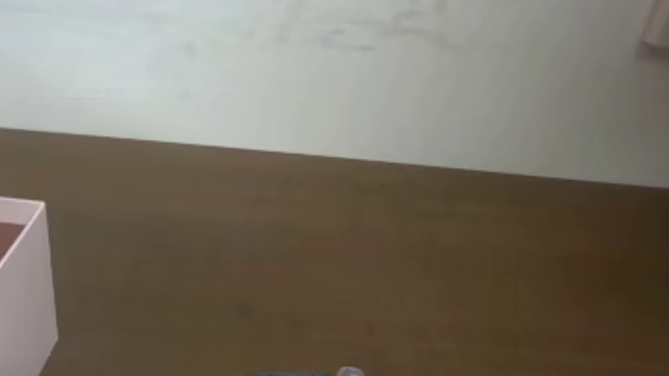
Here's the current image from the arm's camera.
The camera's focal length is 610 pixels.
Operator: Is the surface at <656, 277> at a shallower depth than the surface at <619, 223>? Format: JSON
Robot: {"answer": true}
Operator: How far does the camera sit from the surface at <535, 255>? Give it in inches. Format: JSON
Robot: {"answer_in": 20.7}
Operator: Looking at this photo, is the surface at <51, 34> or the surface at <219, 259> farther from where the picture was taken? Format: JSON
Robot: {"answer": "surface at <51, 34>"}
